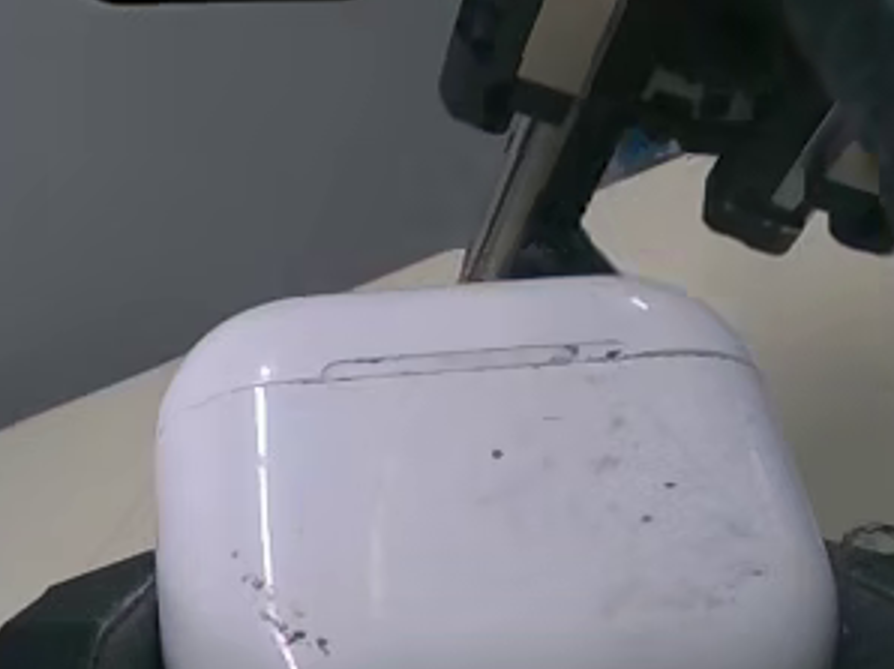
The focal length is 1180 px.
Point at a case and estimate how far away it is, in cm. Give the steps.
Position in the image: (490, 550)
Edge pixels: (158, 573), (810, 518)
Span in pixels = √((810 - 158)² + (573 - 518)²) = 654 px
True span ≈ 4.9 cm
Distance from the camera = focal length · true span / span in pixels = 1180 · 4.9 / 654 = 8.8 cm
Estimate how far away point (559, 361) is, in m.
0.094
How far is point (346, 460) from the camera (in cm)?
8.8
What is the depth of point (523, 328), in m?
0.096
